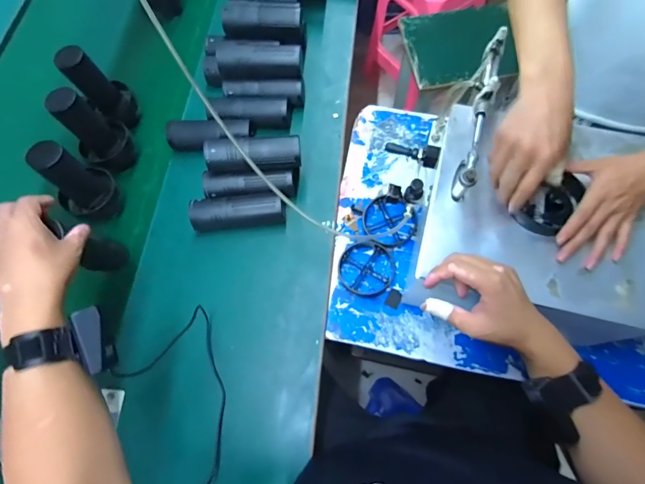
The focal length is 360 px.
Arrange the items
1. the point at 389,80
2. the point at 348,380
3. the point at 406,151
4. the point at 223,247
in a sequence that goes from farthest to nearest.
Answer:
1. the point at 389,80
2. the point at 348,380
3. the point at 223,247
4. the point at 406,151

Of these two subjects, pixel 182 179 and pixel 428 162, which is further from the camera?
pixel 182 179

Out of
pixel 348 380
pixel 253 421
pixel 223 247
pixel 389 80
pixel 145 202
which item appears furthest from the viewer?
pixel 389 80

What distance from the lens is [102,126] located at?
2.261ft

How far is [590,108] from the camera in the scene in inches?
26.99

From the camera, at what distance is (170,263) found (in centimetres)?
64.9

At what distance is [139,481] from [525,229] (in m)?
0.63

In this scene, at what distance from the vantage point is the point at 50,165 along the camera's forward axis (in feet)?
1.93

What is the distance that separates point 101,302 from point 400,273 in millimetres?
555

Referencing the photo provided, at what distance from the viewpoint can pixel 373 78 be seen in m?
1.80

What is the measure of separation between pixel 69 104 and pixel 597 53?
917 millimetres

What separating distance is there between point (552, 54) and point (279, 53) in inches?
19.10

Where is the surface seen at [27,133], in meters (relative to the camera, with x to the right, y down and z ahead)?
(-0.953, -0.349, 1.202)

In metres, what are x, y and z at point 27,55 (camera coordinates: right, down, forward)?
(-0.884, -0.558, 1.125)

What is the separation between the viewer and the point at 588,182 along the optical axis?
0.49m

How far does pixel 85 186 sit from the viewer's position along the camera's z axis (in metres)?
0.65

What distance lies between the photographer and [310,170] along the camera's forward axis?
72.0 centimetres

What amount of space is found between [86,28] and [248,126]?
0.96m

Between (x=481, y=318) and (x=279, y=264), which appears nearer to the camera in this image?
(x=481, y=318)

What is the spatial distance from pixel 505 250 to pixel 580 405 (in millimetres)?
201

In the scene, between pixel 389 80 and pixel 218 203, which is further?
pixel 389 80

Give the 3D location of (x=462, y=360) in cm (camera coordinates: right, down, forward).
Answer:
(23.2, 19.5, 57.4)

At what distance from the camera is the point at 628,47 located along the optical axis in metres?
0.59
